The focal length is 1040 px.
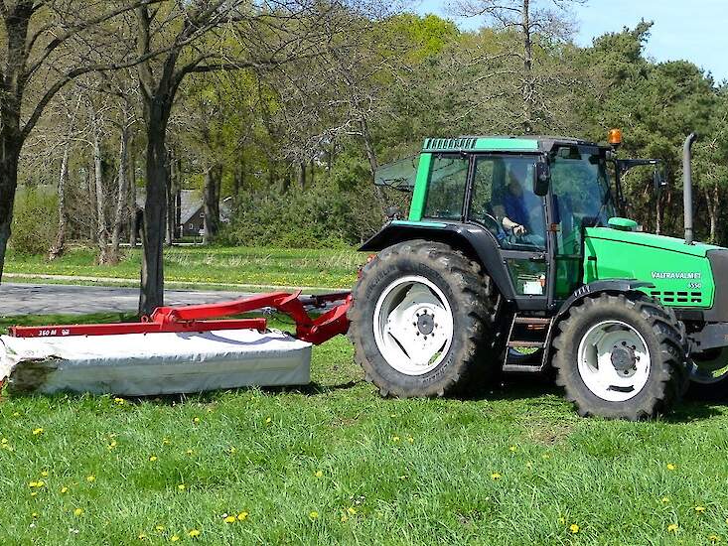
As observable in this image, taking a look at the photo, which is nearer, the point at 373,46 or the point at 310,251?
the point at 373,46

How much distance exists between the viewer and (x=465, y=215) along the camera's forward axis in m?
9.92

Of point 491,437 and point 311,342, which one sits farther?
point 311,342

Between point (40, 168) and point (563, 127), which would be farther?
point (40, 168)

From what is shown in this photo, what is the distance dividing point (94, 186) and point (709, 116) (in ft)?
91.1

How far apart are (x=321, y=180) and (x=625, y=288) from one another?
40.6m

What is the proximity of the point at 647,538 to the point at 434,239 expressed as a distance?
5161mm

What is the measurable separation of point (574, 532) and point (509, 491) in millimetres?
657

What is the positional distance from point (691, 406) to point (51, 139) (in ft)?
90.3

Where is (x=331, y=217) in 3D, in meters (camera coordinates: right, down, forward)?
(-1.51, -2.54, 47.67)

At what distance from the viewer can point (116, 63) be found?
15061 mm

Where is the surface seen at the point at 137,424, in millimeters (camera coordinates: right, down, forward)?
(-1800, 1204, 8199)

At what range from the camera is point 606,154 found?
10.0m

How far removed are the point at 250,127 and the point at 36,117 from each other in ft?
12.3

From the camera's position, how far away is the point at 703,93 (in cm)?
4739

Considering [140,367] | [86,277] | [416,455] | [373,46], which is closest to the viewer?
[416,455]

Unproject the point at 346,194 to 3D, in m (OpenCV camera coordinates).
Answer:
(-0.81, -3.55, 46.56)

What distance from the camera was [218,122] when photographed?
22549 millimetres

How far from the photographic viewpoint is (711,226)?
160 ft

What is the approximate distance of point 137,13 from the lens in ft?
53.0

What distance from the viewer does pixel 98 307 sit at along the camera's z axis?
2178cm

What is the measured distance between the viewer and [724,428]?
26.8 feet

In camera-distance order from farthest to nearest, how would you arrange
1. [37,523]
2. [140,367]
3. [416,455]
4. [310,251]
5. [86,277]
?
[310,251] → [86,277] → [140,367] → [416,455] → [37,523]
